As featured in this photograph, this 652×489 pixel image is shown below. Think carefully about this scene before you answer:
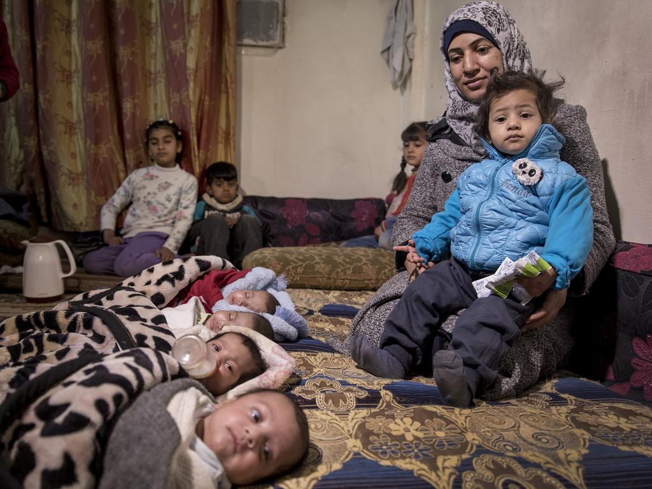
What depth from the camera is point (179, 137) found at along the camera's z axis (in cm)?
358

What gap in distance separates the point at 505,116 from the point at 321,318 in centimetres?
113

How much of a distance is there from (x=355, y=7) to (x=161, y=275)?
10.2ft

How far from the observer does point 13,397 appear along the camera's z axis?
917mm

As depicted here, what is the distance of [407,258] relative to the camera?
181 centimetres

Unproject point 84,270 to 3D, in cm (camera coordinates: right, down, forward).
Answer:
(-161, 17, 328)

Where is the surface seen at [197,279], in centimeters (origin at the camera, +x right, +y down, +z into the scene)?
(-52, 14, 202)

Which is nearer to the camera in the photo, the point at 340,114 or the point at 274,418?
the point at 274,418

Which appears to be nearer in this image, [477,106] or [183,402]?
[183,402]

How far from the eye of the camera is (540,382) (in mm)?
1549

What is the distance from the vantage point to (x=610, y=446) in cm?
113

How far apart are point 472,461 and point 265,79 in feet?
11.8

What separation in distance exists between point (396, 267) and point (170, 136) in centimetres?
226

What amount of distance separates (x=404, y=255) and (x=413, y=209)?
22cm

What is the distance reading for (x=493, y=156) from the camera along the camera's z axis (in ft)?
5.31

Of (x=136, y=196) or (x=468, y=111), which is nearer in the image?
(x=468, y=111)

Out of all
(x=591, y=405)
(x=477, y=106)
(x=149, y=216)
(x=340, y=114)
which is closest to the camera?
(x=591, y=405)

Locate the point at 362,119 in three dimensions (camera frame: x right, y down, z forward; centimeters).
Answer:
(31, -106, 418)

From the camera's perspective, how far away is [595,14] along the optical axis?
192 centimetres

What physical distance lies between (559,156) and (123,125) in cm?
311

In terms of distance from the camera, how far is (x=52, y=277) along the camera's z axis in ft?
8.57

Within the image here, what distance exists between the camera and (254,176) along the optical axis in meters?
4.16

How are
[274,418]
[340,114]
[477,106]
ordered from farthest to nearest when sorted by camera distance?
[340,114], [477,106], [274,418]
